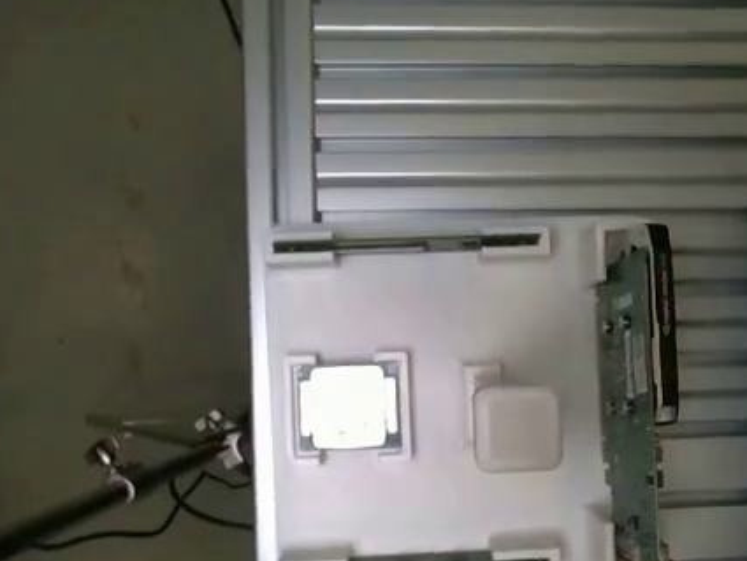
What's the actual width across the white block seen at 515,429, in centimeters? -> Approximately 2.9 centimeters.
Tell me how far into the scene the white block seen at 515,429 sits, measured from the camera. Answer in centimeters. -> Approximately 23.2 centimeters.
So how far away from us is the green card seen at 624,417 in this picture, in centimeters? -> Approximately 33.4 centimeters.
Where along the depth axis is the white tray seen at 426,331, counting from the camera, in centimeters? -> Approximately 37.2 centimeters.
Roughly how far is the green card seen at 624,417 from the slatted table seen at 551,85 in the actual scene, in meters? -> Approximately 0.191 meters.
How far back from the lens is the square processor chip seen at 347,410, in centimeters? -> Approximately 35.9 centimeters.
